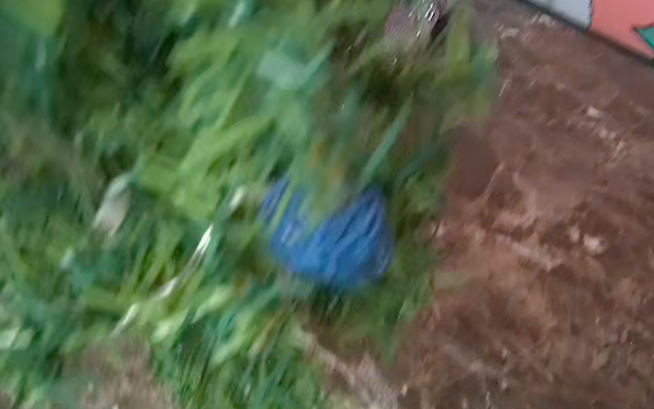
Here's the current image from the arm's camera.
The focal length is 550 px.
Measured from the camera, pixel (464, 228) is 39.9 centimetres away.
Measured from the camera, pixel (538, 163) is 43.1 centimetres away.
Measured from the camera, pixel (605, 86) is 47.1 centimetres away.
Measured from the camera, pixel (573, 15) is 53.8 centimetres away.
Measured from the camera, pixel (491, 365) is 35.0 centimetres away.
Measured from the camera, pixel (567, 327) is 36.6 centimetres away.
